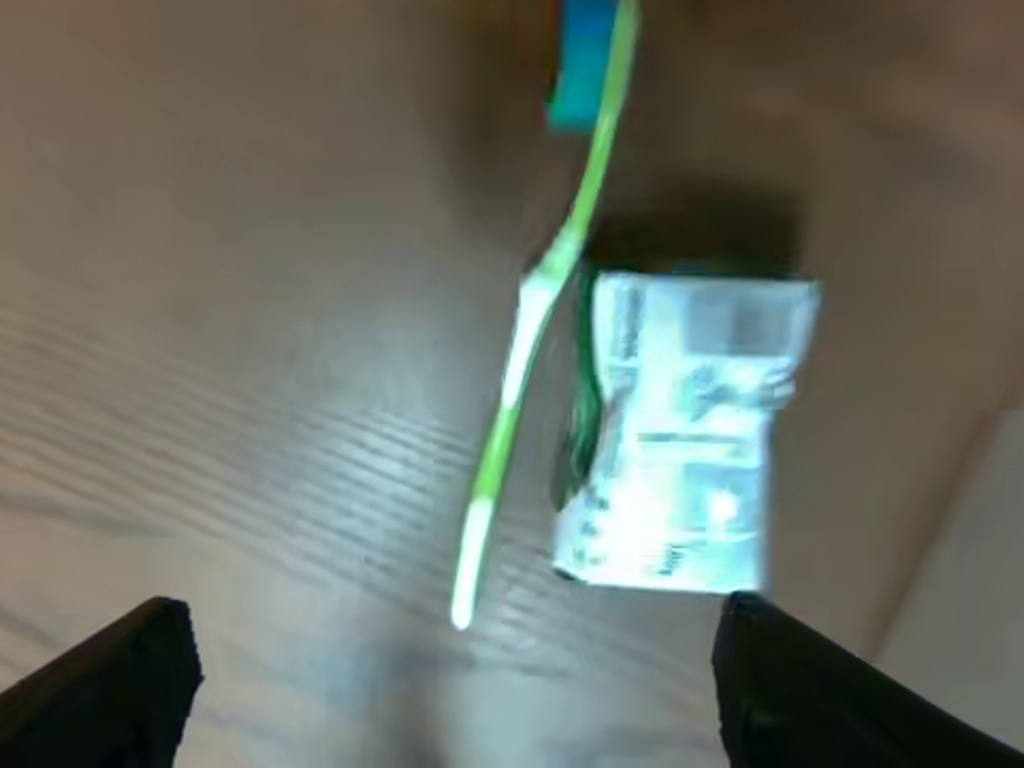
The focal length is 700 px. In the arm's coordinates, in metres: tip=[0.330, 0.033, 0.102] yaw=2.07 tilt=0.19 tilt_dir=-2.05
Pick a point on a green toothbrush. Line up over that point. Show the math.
Green toothbrush: at (540, 289)
Where the gripper would land: (476, 386)
Offset right in the picture ≈ 0.017 m
Offset up in the picture ≈ 0.028 m
Picture right, in the arm's axes = (cos(yaw), sin(yaw)) = (cos(2.07), sin(2.07)) = (-0.479, 0.878)
Picture up, in the arm's axes = (-sin(yaw), cos(yaw)) = (-0.878, -0.479)
Move = offset right * picture right + offset up * picture up = 0.017 * (-0.479, 0.878) + 0.028 * (-0.878, -0.479) = (-0.033, 0.002) m
New position = tip + move = (0.330, 0.033) + (-0.033, 0.002) = (0.297, 0.035) m
Length of the move = sqrt((-0.033)^2 + 0.002^2) = 0.033 m
Lined up before moving (within 0.02 m)? 0.033 >= 0.02, so no
